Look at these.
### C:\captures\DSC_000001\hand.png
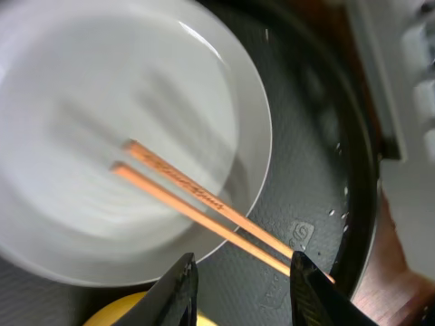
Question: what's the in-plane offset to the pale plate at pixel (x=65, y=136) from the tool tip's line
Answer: left by 11.1 centimetres / up by 0.8 centimetres

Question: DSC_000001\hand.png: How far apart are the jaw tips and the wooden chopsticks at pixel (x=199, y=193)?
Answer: 9.5 centimetres

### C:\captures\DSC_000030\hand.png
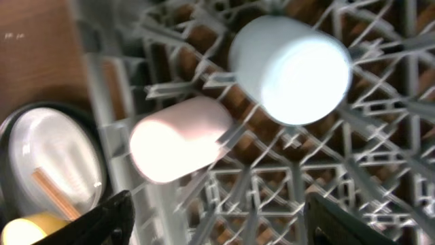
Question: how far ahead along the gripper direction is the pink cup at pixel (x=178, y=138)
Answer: 7.9 centimetres

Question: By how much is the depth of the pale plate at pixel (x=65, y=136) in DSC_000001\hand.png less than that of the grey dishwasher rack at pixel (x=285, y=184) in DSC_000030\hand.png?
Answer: 6.9 centimetres

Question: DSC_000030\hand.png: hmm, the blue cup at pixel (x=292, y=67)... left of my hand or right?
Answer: right

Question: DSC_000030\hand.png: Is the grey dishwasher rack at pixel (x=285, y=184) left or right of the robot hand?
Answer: right

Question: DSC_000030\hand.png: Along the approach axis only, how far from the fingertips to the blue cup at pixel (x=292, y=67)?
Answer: 5.9 centimetres

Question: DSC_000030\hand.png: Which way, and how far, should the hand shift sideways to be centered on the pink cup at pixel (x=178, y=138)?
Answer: left by 2.9 centimetres

